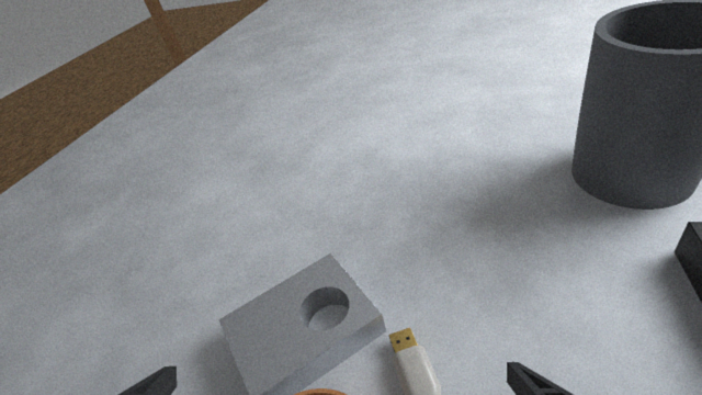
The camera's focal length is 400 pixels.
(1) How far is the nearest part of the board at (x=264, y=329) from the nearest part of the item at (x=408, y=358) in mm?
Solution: 6 millimeters
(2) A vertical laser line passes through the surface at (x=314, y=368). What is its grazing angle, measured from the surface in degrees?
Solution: 0 deg
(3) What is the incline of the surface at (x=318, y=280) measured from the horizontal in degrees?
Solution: 0 deg
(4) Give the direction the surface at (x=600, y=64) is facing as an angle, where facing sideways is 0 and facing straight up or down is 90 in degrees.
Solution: 0 deg
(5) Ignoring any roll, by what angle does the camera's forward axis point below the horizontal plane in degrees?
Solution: 39 deg
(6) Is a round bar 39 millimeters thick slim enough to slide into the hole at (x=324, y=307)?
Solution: No
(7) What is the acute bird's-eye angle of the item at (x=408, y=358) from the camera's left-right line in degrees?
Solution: 76 deg
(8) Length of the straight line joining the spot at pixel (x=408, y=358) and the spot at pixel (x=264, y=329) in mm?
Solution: 77 millimeters
